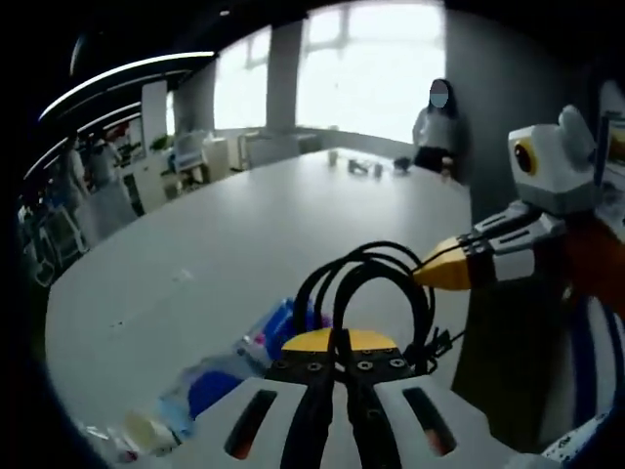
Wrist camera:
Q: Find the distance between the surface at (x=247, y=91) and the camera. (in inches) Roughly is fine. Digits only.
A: 97
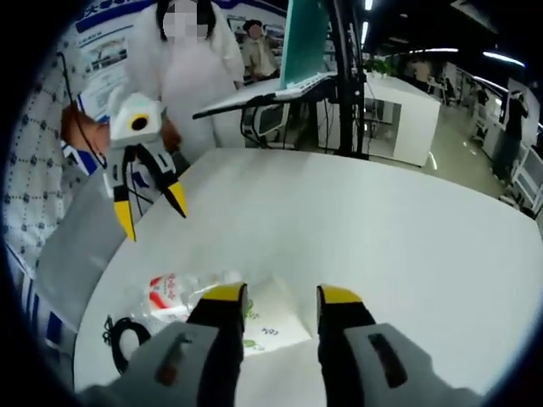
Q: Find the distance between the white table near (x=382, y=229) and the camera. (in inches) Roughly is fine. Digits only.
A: 9
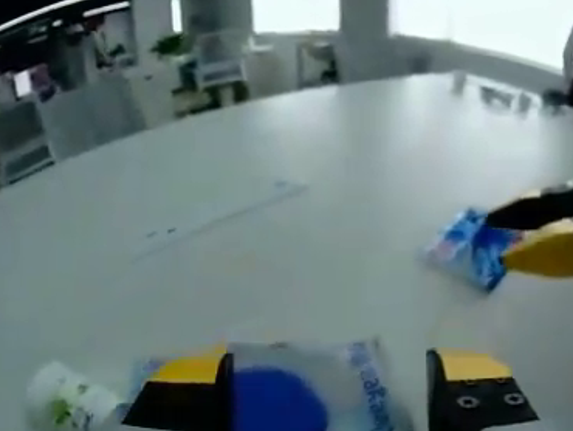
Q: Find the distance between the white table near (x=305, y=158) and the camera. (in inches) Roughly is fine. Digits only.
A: 25
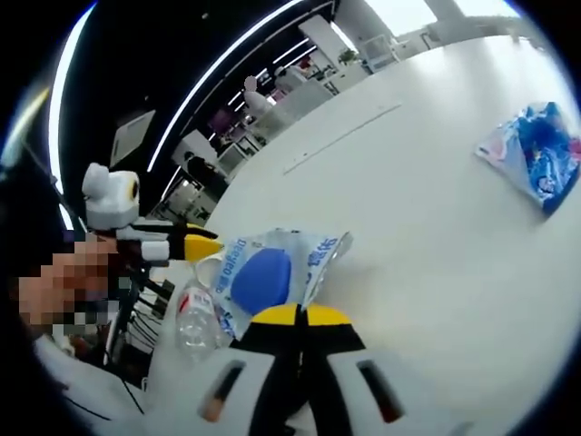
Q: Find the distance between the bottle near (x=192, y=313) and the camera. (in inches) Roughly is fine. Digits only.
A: 7
